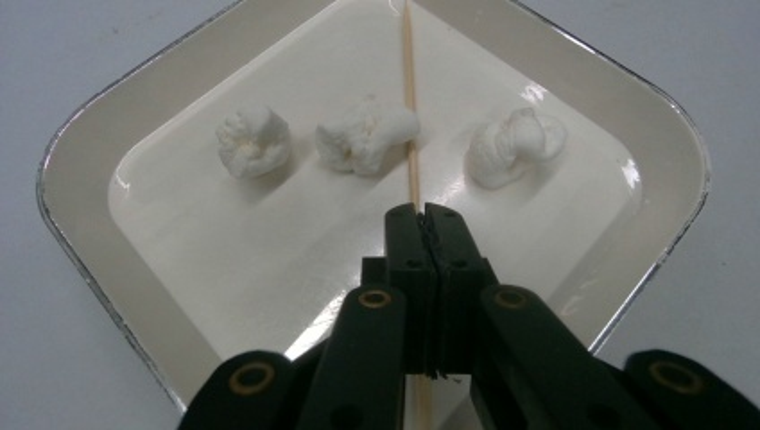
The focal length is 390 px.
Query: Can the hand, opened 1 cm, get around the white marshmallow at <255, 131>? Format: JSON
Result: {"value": false}
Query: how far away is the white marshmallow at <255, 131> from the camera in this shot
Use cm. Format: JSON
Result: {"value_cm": 11.0}
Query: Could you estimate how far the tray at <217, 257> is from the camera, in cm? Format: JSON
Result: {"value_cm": 11.7}
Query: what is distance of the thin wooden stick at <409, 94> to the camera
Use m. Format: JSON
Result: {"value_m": 0.138}
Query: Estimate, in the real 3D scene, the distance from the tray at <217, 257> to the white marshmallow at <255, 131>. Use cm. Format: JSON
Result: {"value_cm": 4.0}
